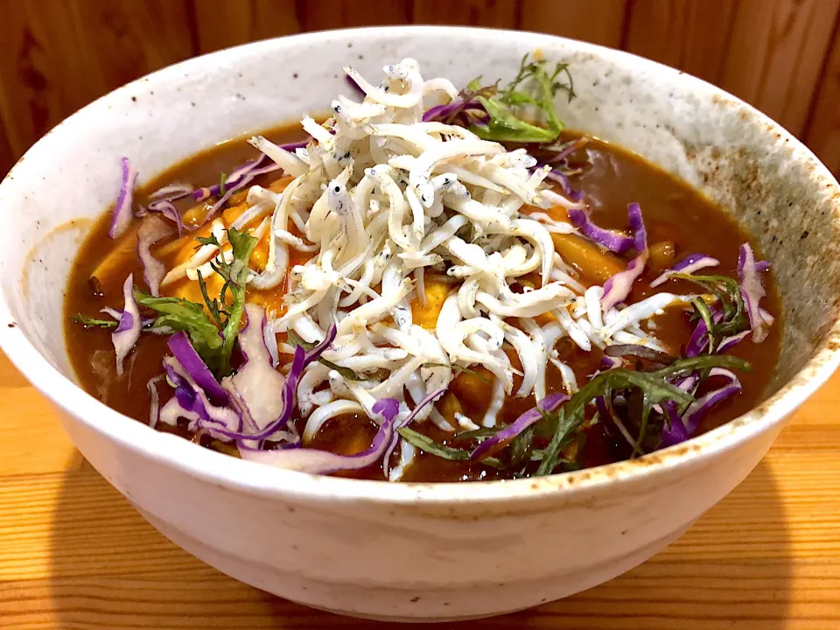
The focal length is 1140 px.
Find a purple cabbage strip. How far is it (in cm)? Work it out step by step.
Location: (329, 458)
Edges: (243, 458), (394, 431)
Apparent size = √((394 − 243)² + (458 − 431)²) = 153 px
True size ≈ 3.0 cm
Distance = focal length × true size / apparent size = 1140 × 3.0 / 153 = 22.4 cm
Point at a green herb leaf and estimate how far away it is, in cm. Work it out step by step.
Location: (626, 381)
Edges: (544, 450), (742, 359)
Apparent size = √((742 − 544)² + (450 − 359)²) = 218 px
True size ≈ 4.3 cm
Distance = focal length × true size / apparent size = 1140 × 4.3 / 218 = 22.5 cm
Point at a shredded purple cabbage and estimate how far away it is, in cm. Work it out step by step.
Location: (634, 266)
Edges: (608, 310), (640, 208)
Apparent size = √((640 − 608)² + (310 − 208)²) = 107 px
True size ≈ 2.5 cm
Distance = focal length × true size / apparent size = 1140 × 2.5 / 107 = 26.6 cm
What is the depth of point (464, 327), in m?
0.244
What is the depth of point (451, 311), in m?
0.249
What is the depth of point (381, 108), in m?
0.258
